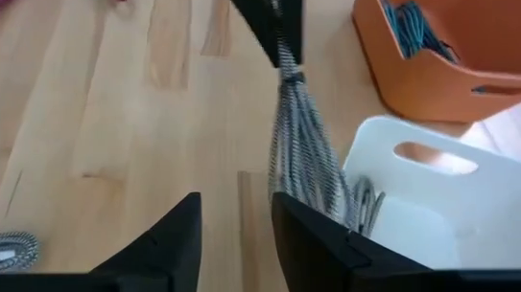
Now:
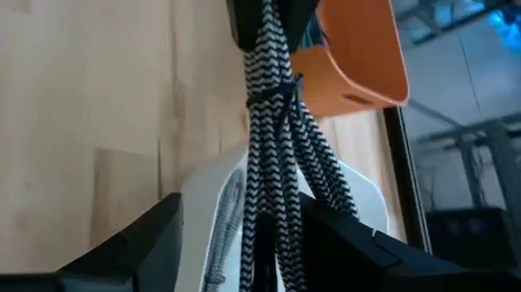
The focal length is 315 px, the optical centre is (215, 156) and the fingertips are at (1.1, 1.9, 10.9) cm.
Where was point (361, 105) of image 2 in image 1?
[509, 96]
